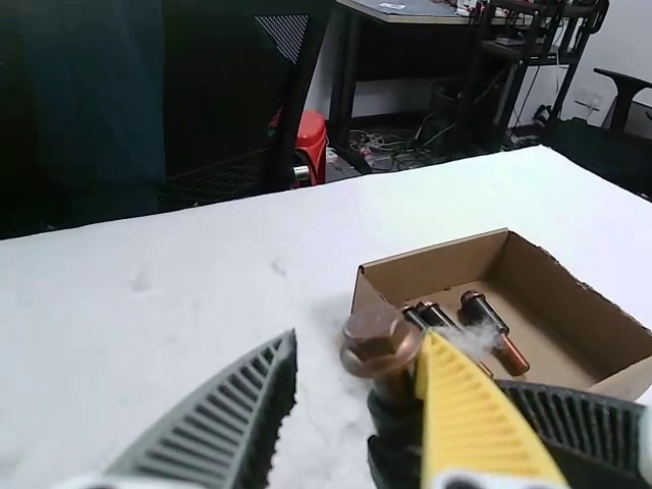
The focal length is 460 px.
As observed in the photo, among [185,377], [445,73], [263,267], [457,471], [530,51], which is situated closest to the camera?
[457,471]

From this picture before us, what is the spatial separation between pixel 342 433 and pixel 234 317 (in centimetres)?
12.3

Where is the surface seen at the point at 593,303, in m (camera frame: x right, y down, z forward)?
(0.196, 0.043, 0.342)

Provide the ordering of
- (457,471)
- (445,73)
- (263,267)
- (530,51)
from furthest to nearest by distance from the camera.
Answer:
(445,73)
(530,51)
(263,267)
(457,471)

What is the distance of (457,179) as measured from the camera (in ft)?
1.91

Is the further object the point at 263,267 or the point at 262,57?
the point at 262,57

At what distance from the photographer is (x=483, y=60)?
2147mm

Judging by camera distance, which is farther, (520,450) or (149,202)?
(149,202)

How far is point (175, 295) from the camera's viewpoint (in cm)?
36.6

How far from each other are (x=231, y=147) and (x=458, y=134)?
188.8cm

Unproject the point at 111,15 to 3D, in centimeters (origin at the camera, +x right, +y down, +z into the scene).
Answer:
(-18.8, -19.9, 40.0)

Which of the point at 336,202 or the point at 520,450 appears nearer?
the point at 520,450

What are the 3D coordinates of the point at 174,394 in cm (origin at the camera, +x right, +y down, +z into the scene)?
(-9.7, 9.5, 29.2)

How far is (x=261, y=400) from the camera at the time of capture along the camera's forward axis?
0.10 metres

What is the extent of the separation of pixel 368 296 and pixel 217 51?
367mm

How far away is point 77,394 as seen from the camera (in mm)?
287

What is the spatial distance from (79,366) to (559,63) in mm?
2194

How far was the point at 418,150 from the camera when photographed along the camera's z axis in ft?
8.10

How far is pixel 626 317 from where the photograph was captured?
32.2 centimetres

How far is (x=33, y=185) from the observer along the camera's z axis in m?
0.48

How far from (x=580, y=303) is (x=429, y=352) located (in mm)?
290

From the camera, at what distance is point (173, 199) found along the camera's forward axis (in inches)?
27.30

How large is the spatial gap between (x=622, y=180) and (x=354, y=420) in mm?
1565
